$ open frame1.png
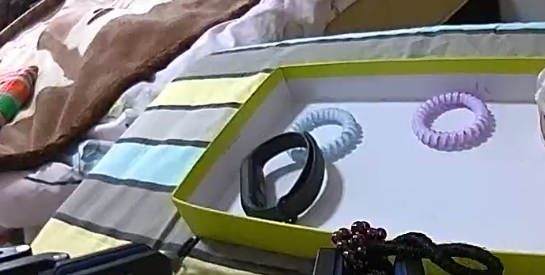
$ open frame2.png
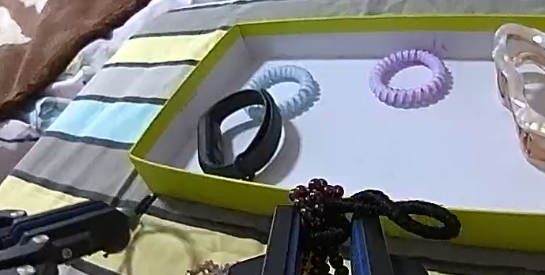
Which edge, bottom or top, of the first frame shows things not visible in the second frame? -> Top
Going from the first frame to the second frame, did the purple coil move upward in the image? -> Yes
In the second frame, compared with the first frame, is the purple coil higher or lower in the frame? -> Higher
